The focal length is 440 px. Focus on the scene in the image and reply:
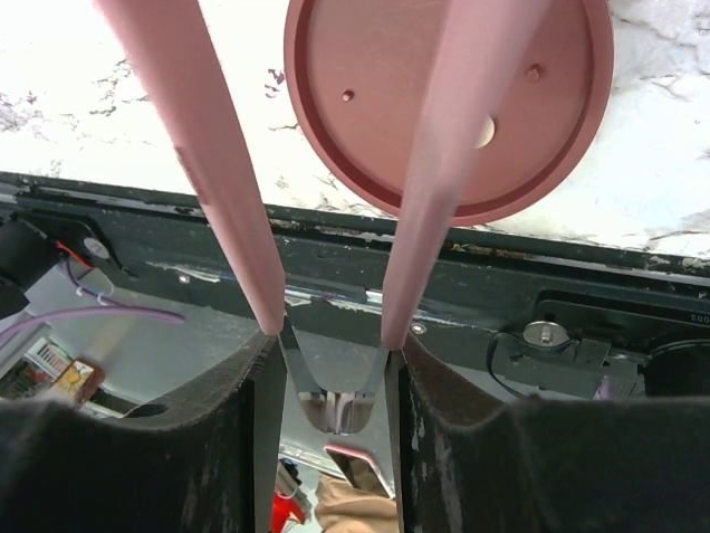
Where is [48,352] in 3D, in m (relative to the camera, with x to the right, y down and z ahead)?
(-0.565, 0.158, 0.799)

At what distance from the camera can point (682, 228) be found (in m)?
0.214

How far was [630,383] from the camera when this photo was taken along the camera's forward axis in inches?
11.98

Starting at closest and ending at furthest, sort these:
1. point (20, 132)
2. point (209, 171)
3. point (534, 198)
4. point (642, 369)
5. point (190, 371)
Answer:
point (209, 171), point (534, 198), point (642, 369), point (20, 132), point (190, 371)

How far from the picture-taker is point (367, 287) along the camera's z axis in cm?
34.6

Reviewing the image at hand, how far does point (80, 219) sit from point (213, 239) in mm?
157

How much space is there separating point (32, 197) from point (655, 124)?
0.529m

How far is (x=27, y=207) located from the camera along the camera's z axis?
457mm

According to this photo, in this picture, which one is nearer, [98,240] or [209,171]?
[209,171]

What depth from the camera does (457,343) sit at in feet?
1.143

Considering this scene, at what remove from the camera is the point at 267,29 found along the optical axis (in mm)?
219

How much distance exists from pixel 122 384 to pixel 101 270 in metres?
0.468

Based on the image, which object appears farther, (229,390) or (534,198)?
(534,198)

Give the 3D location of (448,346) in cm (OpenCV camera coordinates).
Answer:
(7.6, 6.6, 35.6)

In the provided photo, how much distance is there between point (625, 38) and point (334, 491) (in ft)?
3.253

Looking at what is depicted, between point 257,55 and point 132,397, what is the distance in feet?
2.930

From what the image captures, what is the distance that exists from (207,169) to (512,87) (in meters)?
0.160

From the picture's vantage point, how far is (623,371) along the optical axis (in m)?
0.298

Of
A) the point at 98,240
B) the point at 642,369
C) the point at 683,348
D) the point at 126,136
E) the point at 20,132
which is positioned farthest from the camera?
the point at 98,240

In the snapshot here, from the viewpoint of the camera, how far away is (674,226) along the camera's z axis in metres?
0.214

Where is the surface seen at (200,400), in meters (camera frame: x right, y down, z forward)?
(-0.028, 0.024, 0.078)

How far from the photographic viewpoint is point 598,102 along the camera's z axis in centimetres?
17.1
